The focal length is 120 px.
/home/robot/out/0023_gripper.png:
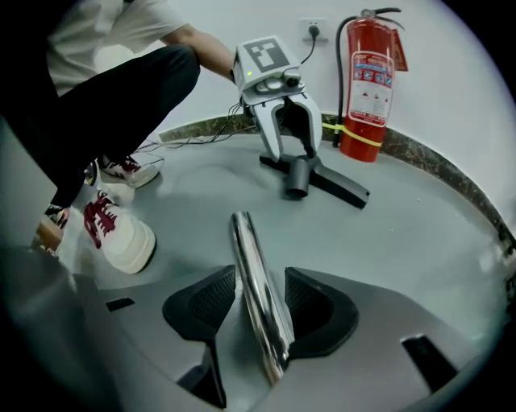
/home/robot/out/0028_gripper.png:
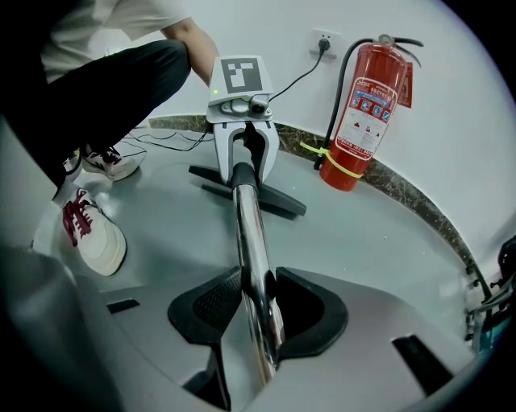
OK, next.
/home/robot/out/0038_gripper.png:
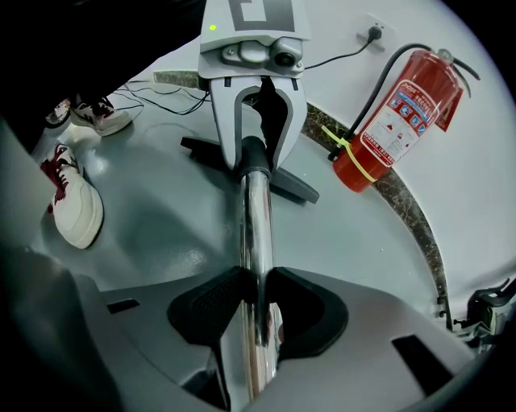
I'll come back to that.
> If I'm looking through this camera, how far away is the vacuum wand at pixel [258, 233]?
approximately 106 millimetres
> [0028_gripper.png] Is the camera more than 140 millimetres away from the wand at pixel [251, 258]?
no
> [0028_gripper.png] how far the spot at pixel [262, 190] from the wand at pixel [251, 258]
approximately 141 millimetres
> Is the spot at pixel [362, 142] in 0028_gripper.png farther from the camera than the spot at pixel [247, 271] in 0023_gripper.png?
yes
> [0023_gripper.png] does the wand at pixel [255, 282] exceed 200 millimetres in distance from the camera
no
